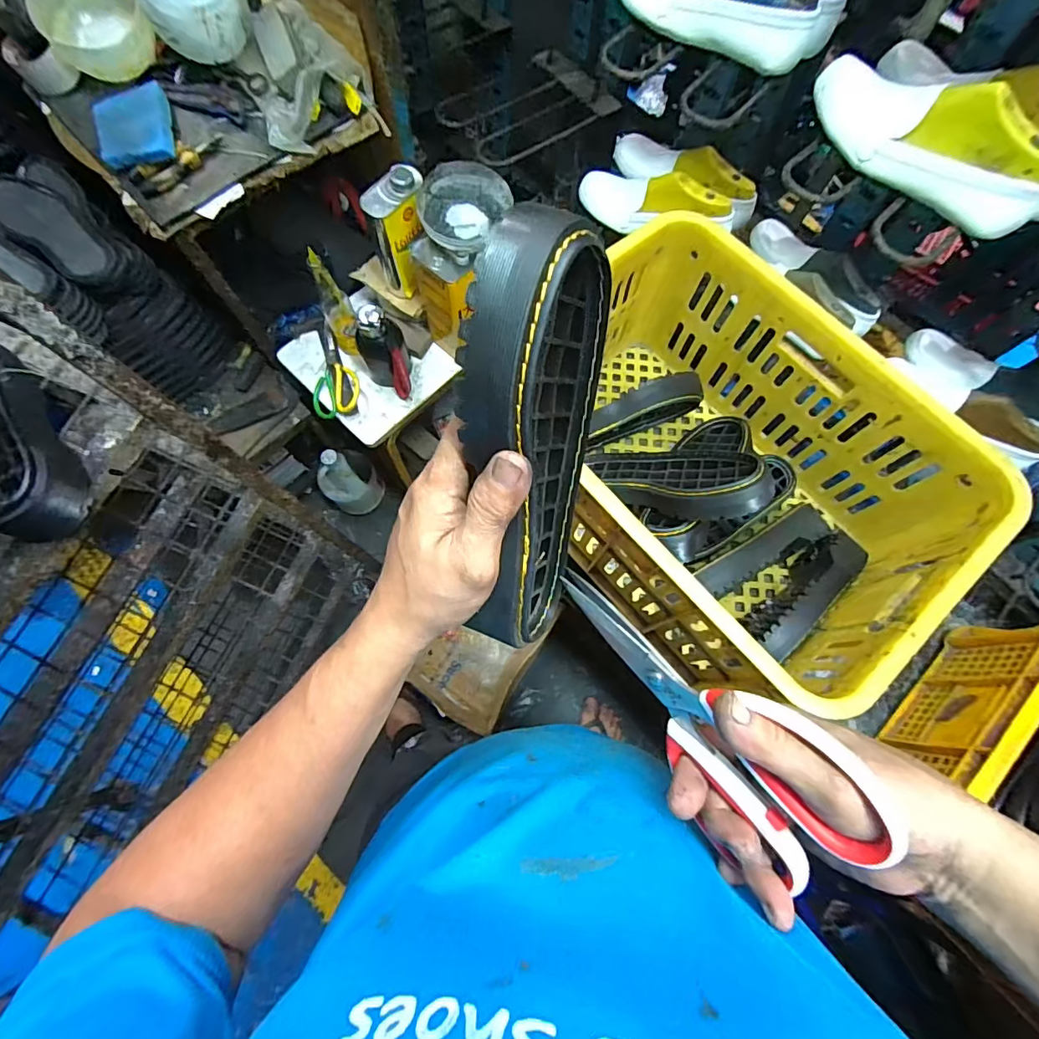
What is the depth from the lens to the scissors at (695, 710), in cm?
29.5
